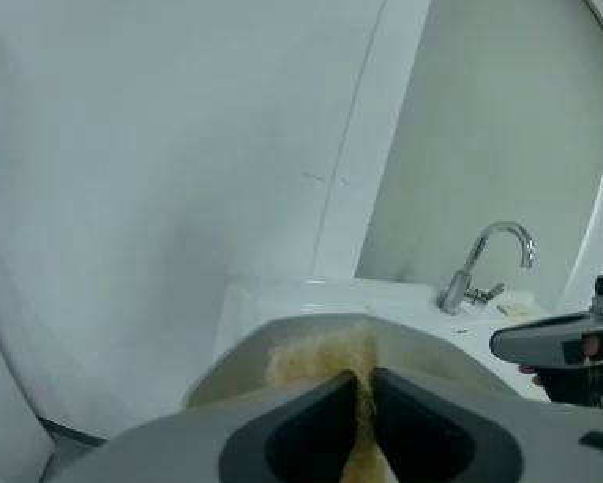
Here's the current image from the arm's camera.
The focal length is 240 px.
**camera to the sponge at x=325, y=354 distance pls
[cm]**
11.3cm

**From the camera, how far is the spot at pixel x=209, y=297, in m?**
0.452m

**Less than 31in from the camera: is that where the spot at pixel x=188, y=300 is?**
yes

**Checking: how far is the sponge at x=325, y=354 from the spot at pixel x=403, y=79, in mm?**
489mm

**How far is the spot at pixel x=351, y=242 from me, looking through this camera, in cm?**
46.5cm

